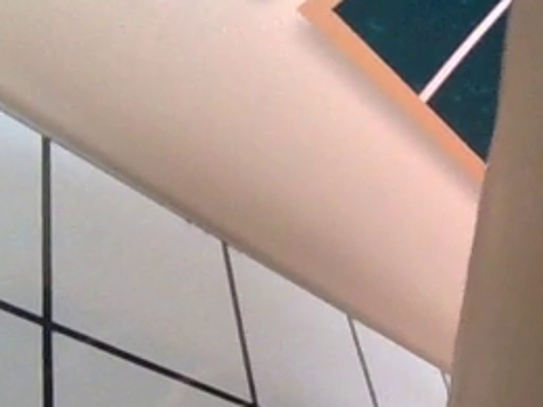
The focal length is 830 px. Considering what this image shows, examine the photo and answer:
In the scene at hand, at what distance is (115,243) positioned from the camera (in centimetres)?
34.7

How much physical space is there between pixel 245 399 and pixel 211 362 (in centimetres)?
2.1

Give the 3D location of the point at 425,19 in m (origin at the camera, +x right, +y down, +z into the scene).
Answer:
(0.072, -0.086, 0.391)

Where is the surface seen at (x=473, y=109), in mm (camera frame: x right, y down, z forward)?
(106, -50, 433)

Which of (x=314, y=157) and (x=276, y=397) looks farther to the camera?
(x=314, y=157)

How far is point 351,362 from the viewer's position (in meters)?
0.440

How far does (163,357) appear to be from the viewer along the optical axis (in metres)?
0.322

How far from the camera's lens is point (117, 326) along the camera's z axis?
0.314 meters

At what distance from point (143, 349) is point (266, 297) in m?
0.108

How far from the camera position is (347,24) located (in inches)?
15.23

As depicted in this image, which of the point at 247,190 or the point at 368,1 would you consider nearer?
the point at 368,1

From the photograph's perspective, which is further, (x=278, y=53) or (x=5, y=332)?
(x=278, y=53)

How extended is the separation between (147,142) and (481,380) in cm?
35.4

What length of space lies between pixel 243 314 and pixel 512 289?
329mm

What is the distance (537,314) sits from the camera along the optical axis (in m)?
0.058

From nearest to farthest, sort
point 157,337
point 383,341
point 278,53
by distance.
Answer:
1. point 157,337
2. point 278,53
3. point 383,341

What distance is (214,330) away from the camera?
360 millimetres

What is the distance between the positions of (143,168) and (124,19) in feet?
0.246

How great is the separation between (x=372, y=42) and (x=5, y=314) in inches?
8.24

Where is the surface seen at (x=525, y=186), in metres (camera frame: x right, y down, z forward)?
(0.020, -0.001, 0.063)

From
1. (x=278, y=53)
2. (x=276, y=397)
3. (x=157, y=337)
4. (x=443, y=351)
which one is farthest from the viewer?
(x=443, y=351)

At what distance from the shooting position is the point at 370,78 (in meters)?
0.409

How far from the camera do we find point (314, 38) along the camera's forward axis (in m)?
0.389
